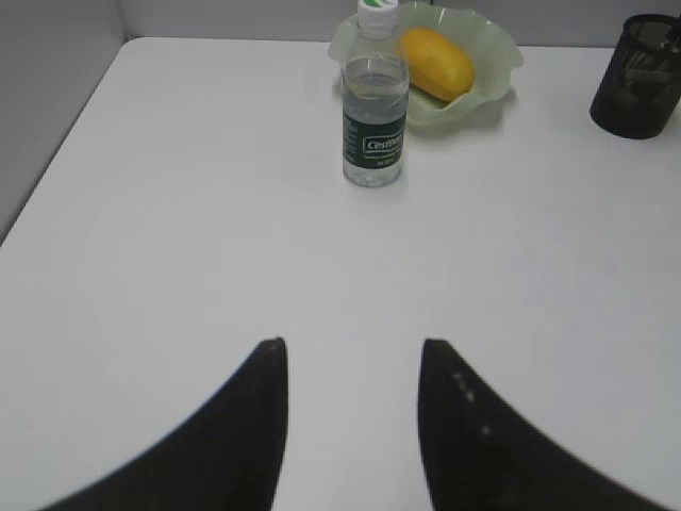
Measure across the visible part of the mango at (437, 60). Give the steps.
True size: about 5.9 cm
Opposite edges: (421, 89), (449, 41)
Size in pixels = sqrt((449 - 421)^2 + (89 - 41)^2) = 56 px
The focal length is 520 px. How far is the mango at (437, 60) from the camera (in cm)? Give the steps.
Distance = focal length * true size / size in pixels = 520 * 5.9 / 56 = 54.8 cm
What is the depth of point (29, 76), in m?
0.50
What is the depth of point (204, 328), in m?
0.41
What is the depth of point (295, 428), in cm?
35.5
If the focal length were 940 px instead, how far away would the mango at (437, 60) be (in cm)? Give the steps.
Distance = focal length * true size / size in pixels = 940 * 5.9 / 56 = 99.0 cm
